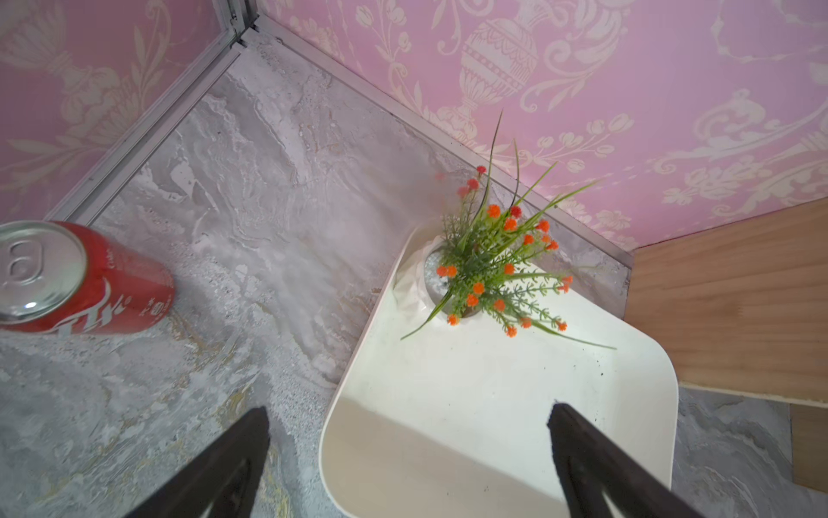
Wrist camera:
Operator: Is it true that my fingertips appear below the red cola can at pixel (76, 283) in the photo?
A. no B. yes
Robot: B
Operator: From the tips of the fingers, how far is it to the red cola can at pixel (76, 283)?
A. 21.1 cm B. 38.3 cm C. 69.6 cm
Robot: A
